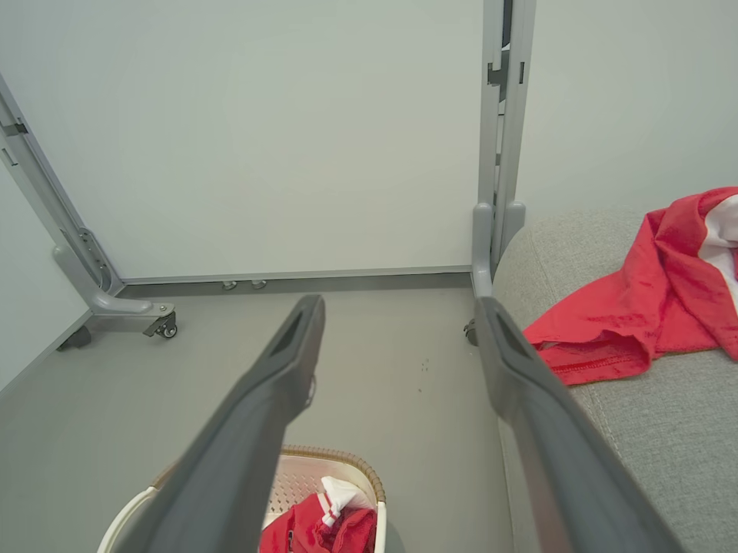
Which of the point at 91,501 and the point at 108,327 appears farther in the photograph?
the point at 108,327

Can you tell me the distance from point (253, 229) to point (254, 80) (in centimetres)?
32.6

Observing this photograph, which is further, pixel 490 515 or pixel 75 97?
pixel 75 97

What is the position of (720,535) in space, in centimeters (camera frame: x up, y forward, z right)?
(-14.8, 18.3, 20.1)

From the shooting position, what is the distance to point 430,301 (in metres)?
0.958

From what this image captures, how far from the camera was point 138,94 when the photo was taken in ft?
2.610

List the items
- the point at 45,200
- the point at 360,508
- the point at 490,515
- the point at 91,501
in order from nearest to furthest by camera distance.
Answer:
the point at 360,508, the point at 490,515, the point at 91,501, the point at 45,200

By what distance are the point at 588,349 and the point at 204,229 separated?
0.898m

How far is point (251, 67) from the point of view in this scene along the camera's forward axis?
2.435 ft

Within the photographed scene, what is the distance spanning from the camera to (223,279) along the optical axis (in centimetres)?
104.2

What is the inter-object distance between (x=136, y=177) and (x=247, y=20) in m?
0.444

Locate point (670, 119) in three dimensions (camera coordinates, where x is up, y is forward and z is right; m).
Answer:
(0.298, 0.682, 0.569)

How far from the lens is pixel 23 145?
85.5 centimetres

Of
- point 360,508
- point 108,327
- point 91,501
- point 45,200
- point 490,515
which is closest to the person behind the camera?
point 360,508

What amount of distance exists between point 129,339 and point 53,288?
0.206m

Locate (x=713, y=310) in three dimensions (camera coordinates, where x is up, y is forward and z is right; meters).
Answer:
(-0.026, 0.273, 0.272)

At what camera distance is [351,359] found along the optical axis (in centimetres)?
82.7

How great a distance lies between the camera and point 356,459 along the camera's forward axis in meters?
0.452

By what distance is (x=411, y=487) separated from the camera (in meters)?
0.573

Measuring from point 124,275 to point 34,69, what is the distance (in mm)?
509

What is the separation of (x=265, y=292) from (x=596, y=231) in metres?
0.868

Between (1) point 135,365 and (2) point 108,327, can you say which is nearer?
(1) point 135,365

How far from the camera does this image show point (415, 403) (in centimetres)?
70.6
